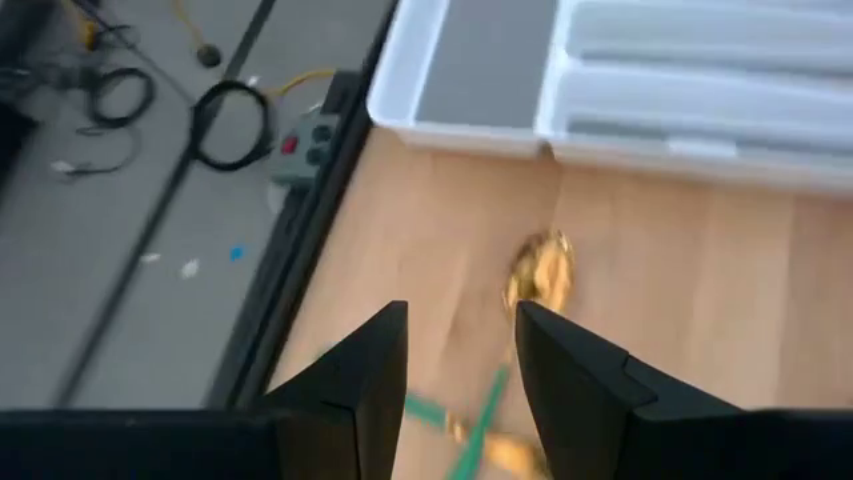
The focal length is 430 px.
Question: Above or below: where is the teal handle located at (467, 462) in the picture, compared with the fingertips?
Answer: below

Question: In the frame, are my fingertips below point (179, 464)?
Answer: no

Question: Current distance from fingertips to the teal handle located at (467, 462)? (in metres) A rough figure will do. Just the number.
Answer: 0.19

